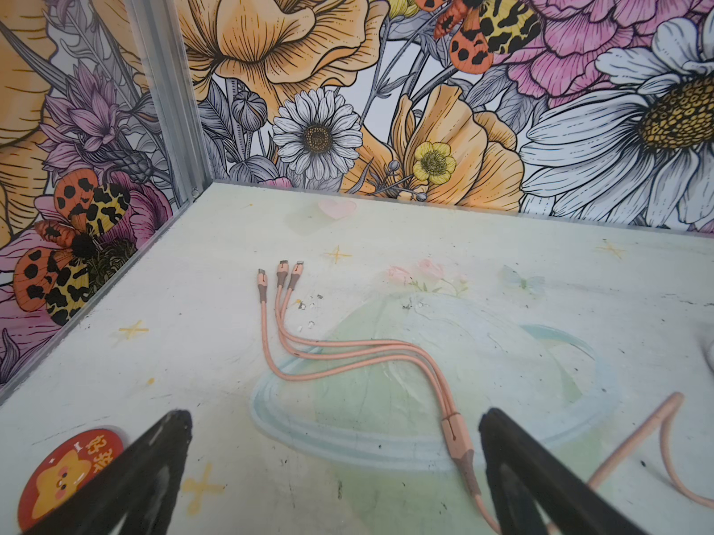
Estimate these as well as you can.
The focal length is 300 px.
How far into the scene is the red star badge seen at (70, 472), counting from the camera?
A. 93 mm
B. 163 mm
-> B. 163 mm
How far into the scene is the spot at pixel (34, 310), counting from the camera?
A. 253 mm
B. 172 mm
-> A. 253 mm
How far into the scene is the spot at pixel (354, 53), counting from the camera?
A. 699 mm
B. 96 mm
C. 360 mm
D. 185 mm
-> C. 360 mm
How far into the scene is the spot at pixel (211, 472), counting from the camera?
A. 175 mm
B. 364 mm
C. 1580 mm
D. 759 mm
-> A. 175 mm
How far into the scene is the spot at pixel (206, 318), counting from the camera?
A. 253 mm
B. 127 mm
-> A. 253 mm
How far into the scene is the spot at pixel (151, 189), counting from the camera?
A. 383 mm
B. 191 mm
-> A. 383 mm
